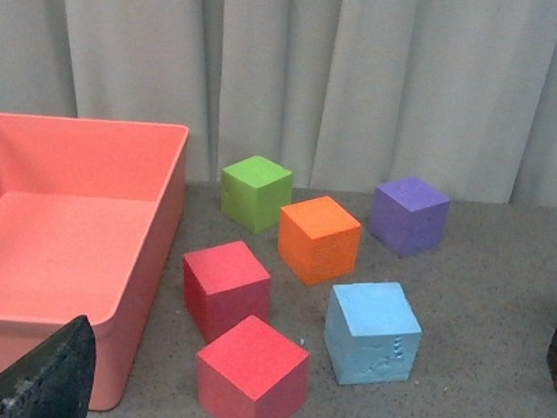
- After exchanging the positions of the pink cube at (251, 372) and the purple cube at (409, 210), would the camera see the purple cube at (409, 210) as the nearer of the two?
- Yes
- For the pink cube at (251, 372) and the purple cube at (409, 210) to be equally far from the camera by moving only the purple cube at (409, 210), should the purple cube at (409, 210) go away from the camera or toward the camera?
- Toward the camera
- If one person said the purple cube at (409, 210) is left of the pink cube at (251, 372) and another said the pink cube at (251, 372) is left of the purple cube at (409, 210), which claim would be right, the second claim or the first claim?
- The second claim
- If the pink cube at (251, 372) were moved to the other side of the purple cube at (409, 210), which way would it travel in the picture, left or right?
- Right
